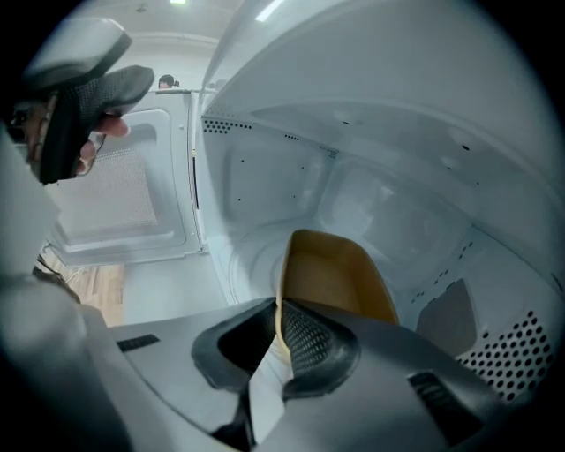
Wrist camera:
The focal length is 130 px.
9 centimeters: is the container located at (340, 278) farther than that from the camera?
Yes
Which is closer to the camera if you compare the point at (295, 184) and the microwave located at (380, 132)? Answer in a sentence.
Pretty sure it's the microwave located at (380, 132).
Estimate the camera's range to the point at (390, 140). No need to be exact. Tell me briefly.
13 centimeters.
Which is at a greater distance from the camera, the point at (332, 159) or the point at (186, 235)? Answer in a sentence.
The point at (332, 159) is the more distant one.
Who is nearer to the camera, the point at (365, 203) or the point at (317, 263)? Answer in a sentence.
The point at (317, 263) is closer to the camera.
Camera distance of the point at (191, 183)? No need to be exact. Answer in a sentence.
I'd say 15 centimeters.
